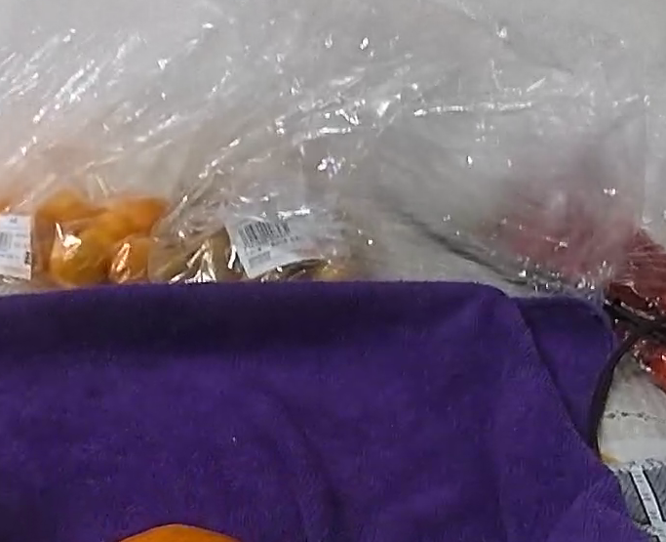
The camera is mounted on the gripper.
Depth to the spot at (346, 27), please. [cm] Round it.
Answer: 27 centimetres
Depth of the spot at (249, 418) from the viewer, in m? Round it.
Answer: 0.21 metres
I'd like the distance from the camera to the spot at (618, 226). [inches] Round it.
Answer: 10 inches
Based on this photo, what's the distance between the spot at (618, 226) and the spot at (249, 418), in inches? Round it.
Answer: 7 inches
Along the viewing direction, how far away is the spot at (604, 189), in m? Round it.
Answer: 0.24 metres
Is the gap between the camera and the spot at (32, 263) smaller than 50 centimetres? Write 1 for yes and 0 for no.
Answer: 1
